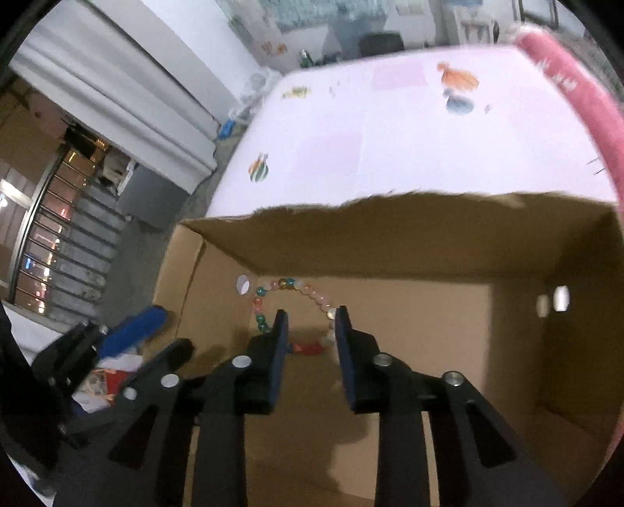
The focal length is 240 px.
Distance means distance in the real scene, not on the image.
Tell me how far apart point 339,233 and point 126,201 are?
1403mm

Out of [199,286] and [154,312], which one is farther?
[199,286]

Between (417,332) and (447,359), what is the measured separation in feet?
0.11

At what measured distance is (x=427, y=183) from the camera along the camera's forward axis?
0.21m

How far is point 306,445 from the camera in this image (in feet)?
0.55

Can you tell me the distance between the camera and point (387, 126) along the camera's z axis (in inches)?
10.36

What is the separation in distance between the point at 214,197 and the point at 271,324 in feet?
0.79

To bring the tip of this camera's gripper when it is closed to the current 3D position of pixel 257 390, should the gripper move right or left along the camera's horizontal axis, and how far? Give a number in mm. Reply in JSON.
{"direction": "left", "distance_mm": 18}

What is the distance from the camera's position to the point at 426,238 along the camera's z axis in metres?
0.13

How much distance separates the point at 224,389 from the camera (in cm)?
6.3

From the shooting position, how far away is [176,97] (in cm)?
112.8

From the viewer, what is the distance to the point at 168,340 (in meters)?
0.16

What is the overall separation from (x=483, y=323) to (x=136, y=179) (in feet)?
4.87

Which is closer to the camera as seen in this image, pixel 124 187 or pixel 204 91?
pixel 124 187

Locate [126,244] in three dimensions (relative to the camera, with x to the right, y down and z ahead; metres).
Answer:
(-1.644, -0.115, 1.692)

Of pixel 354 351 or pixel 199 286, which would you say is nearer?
pixel 354 351

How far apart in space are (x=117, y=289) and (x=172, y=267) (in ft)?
6.70

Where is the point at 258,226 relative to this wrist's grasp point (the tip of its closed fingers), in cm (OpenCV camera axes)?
(-3.4, -5.7, 2.4)

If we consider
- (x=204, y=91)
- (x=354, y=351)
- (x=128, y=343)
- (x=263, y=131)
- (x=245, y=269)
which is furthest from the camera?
(x=204, y=91)

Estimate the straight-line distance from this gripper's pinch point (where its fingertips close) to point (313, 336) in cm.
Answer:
8.5

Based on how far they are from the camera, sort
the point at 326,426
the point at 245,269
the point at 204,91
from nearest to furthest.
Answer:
the point at 326,426
the point at 245,269
the point at 204,91

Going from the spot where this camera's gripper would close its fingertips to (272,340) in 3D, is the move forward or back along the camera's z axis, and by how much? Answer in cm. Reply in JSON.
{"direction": "back", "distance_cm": 3.7}

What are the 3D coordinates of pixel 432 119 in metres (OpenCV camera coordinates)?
(0.155, -0.175, 0.237)

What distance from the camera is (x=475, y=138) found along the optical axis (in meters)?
0.20

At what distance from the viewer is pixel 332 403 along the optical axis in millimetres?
177

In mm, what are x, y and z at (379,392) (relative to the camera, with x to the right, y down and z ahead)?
(23, 43, 66)

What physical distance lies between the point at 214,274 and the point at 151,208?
1327 mm
